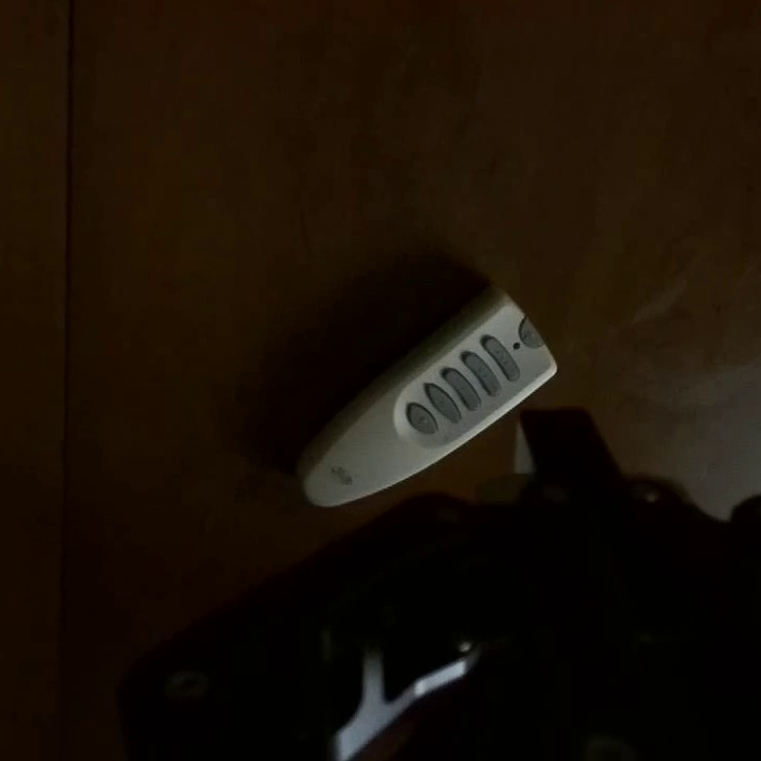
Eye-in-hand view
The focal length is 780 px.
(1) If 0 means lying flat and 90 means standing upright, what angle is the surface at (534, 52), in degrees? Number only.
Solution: 0
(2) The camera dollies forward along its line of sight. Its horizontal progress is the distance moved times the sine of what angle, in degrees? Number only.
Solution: 23
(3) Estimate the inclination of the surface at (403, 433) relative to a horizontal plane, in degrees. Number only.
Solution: 6
